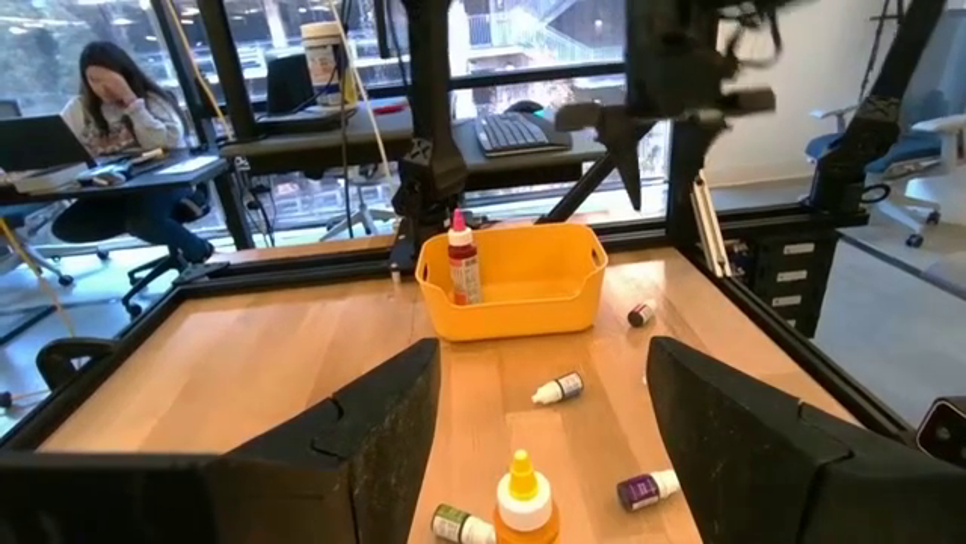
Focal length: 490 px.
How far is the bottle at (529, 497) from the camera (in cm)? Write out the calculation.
Real size ~ 2.7 cm
Opposite edges: (497, 497), (551, 497)
Size in the image = 551 - 497 = 54 px
Depth = focal length * real size / size in the image = 490 * 2.7 / 54 = 24.5 cm
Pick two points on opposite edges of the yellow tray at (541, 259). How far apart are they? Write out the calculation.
Real size ~ 18.6 cm
Opposite edges: (421, 289), (603, 274)
Size in the image = sqrt((603 - 421)**2 + (289 - 274)**2) = 183 px
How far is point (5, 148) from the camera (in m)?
1.82
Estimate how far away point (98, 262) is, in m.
3.15
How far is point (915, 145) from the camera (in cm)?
234.8
